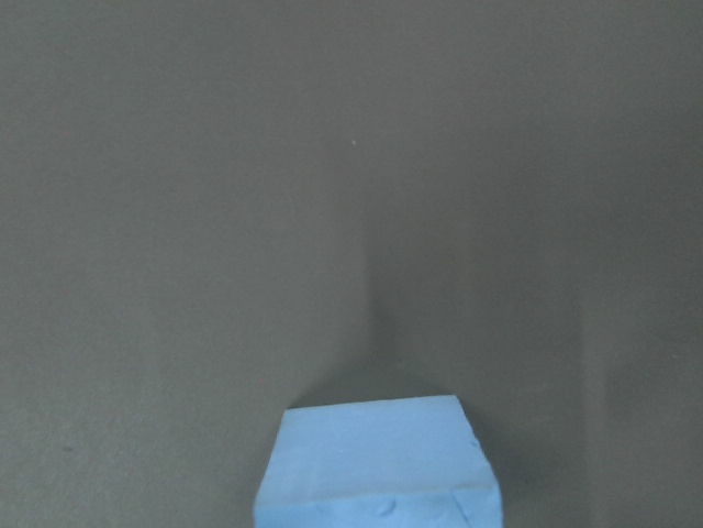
The distance from the surface at x=282, y=66 to the surface at x=130, y=354 is 5 in.
In this image, the depth of the surface at x=387, y=300 is roughly 7 in.
As the crow flies, the surface at x=387, y=300 to the surface at x=12, y=447 is 6 in.
The photo places the surface at x=282, y=66 at a depth of 7 in.
The distance between the camera and the surface at x=12, y=447 comes out to 8 in.
The estimated depth of the surface at x=130, y=354 from the camera is 7 in.
